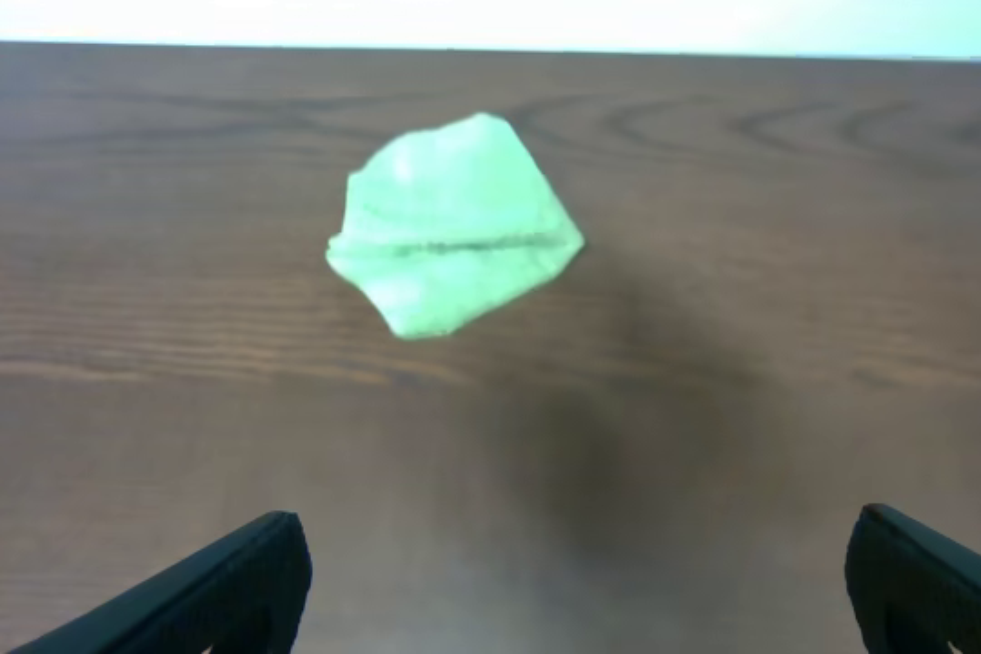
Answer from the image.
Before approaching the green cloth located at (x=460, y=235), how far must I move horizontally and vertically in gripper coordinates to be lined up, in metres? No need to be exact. 0.07 metres to the left / 0.05 metres down.
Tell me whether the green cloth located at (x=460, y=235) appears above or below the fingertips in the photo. Above.
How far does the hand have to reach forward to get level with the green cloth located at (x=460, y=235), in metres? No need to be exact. Approximately 0.32 metres.
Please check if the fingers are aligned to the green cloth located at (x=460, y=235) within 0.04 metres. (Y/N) N.
